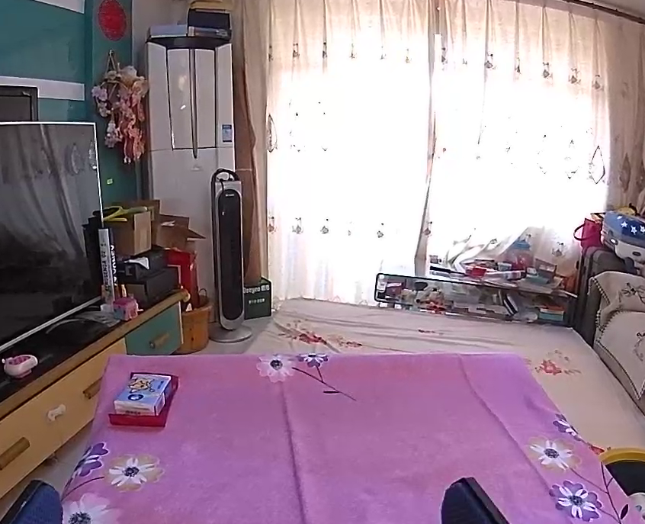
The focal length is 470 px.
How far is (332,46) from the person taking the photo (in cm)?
285.2

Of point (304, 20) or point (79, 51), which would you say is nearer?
point (79, 51)

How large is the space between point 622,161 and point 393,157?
5.242ft

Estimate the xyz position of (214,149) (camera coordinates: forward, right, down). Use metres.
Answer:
(2.671, -0.608, -0.675)

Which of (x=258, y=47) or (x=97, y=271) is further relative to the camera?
(x=258, y=47)

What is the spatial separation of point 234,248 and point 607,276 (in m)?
2.069

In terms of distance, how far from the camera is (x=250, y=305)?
113.12 inches

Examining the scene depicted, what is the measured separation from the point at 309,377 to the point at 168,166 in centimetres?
225.1

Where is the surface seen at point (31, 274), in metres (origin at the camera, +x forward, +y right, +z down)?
(1.607, -1.138, 0.008)

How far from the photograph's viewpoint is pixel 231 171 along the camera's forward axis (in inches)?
105.67

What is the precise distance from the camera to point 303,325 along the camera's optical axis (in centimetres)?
239.1

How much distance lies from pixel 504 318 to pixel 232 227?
164.3cm

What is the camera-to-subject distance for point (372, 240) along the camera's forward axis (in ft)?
10.023

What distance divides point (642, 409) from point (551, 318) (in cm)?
104.6

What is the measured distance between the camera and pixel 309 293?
3157 mm

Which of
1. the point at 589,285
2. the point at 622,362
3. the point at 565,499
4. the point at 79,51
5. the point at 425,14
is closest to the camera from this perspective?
the point at 565,499

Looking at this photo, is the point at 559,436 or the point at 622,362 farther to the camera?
the point at 622,362

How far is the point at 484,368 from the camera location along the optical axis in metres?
0.661

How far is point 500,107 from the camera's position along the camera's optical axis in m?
2.766

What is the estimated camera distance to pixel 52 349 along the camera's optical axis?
1.478 meters

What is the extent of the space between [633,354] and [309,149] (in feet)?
7.293

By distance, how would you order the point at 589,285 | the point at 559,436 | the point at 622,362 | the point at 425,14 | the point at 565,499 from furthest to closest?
the point at 425,14
the point at 589,285
the point at 622,362
the point at 559,436
the point at 565,499

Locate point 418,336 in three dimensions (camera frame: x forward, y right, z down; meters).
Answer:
(2.290, 0.484, 0.356)
